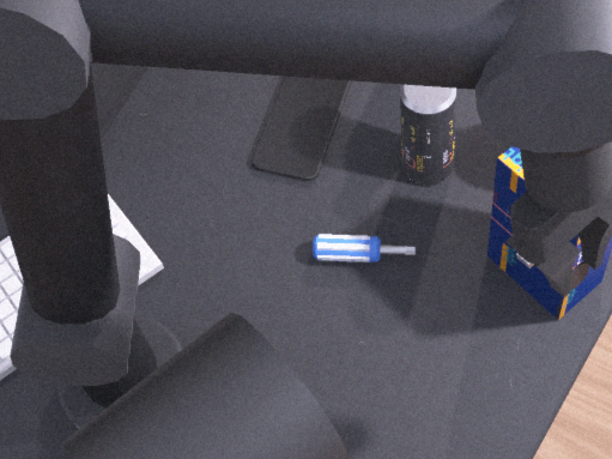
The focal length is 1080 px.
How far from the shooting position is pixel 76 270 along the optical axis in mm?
748

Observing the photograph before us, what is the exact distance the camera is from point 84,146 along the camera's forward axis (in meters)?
0.638

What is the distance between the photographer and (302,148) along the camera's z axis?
1.134 m

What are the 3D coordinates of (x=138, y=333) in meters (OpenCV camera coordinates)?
(-0.144, 0.090, 0.931)

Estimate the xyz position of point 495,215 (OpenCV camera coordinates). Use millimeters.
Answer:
(173, -13, 983)

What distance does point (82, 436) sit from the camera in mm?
558

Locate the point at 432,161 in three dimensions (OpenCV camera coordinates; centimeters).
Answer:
(12.6, -6.7, 106.3)

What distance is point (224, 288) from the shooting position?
107.1 cm

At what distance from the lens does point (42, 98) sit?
1.777ft

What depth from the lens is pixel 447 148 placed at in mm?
1054

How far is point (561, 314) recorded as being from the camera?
101.2 cm

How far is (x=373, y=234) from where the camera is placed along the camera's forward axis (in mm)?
1085
